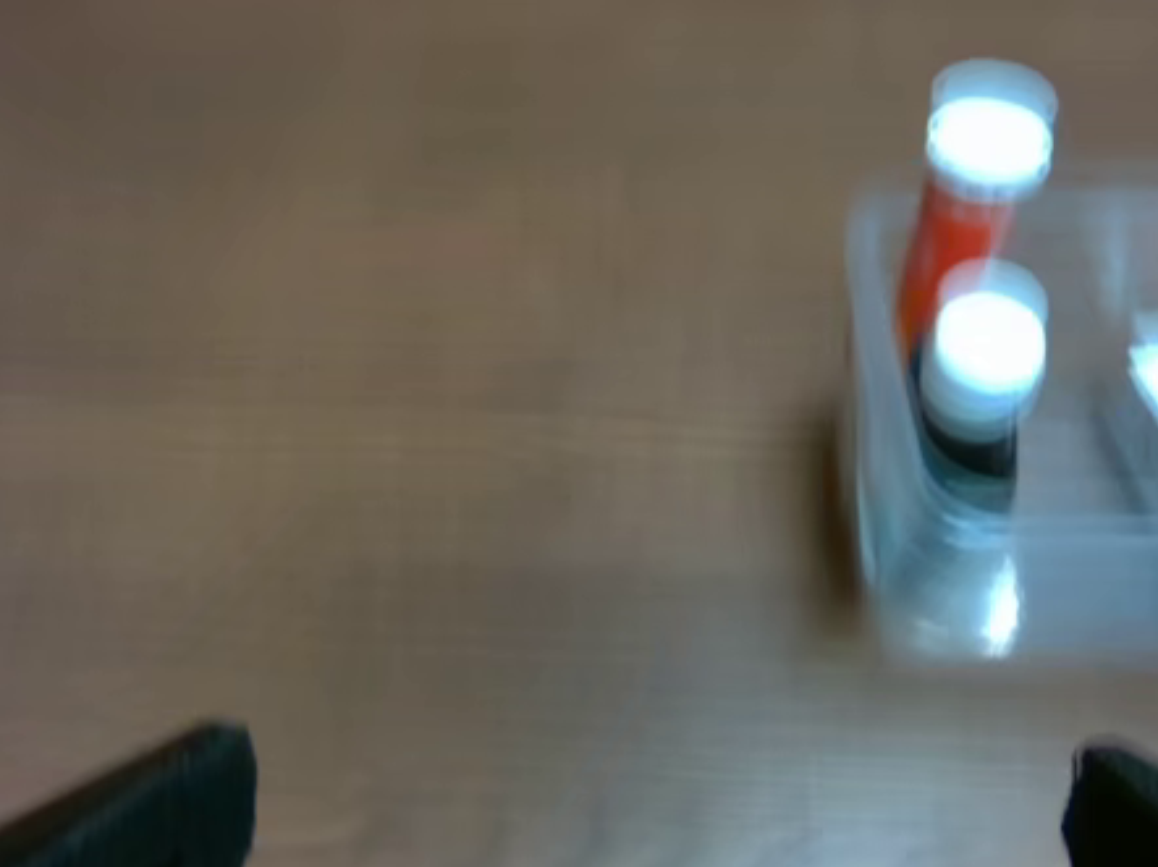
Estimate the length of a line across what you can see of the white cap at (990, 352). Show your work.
Actual size ≈ 3.0 cm
Opposite edges: (928, 336), (1044, 367)
Apparent size = √((1044 − 928)² + (367 − 336)²) = 120 px
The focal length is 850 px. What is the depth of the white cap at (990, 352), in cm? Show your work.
Distance from the camera = focal length × actual size ÷ apparent size = 850 × 3.0 ÷ 120 = 21.2 cm
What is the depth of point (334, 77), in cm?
50.0
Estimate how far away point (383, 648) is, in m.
0.295
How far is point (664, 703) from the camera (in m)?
0.283
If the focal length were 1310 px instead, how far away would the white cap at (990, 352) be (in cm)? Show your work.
Distance from the camera = focal length × actual size ÷ apparent size = 1310 × 3.0 ÷ 120 = 32.8 cm
